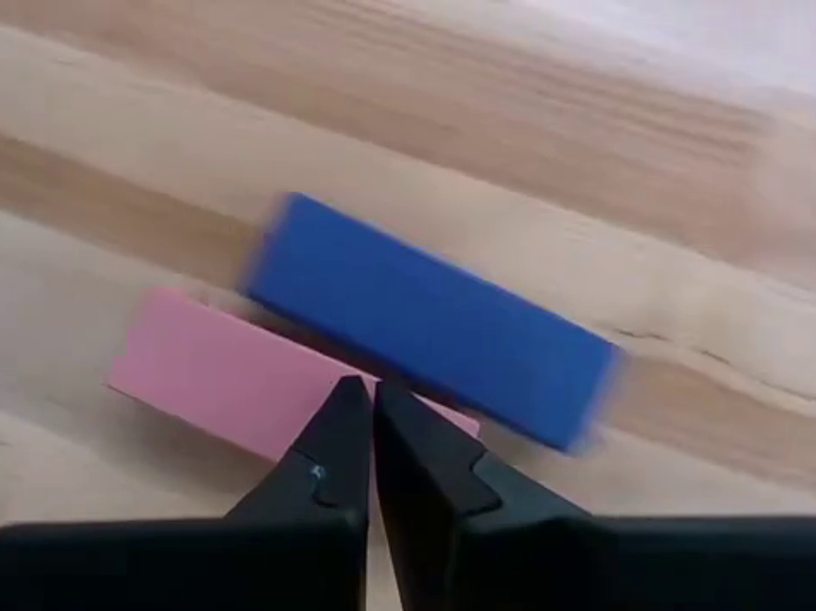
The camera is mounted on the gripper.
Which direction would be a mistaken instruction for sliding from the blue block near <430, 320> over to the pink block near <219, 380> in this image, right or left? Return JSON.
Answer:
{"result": "right"}
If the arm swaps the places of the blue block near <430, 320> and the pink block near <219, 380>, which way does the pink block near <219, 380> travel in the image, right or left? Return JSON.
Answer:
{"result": "right"}
